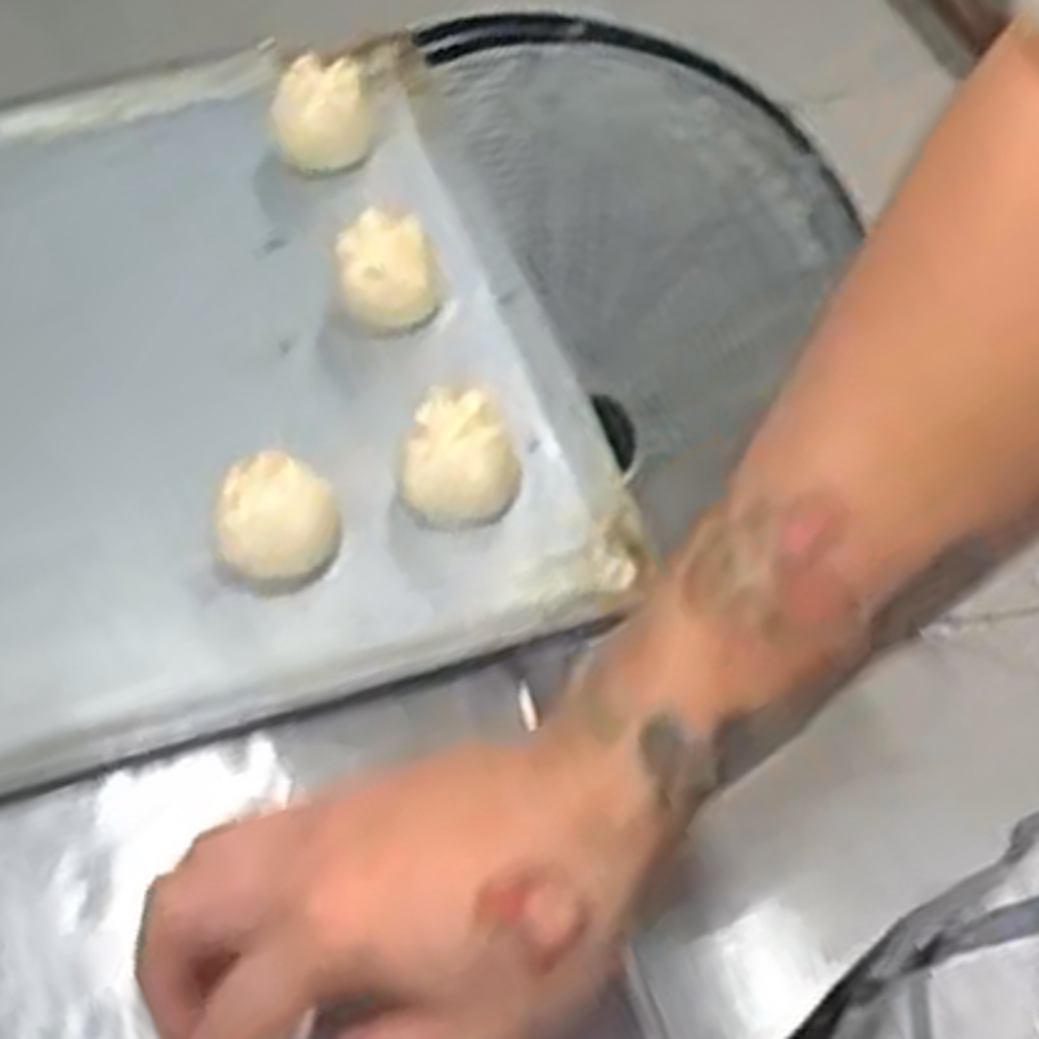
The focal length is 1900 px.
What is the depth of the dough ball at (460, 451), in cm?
67.0
